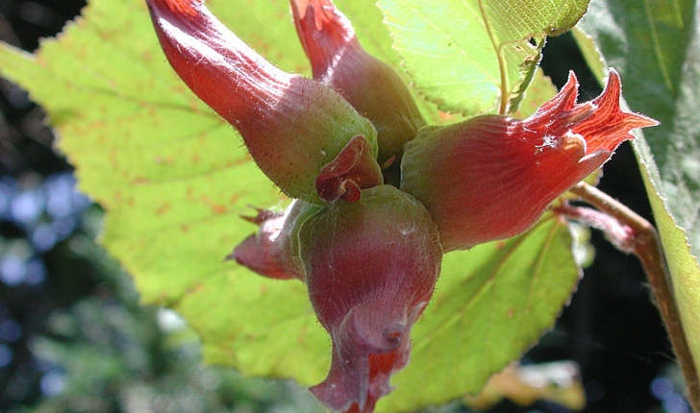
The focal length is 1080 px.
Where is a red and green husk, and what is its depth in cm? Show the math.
Pixel: (512, 162)
Edges: (420, 201), (645, 116)
Size in pixels = √((645 − 420)² + (201 − 116)²) = 241 px
Real size ≈ 4.2 cm
Depth = focal length × real size ÷ size in pixels = 1080 × 4.2 ÷ 241 = 18.8 cm
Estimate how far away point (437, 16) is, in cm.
21.4
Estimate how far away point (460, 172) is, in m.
0.190
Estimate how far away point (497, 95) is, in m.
0.226
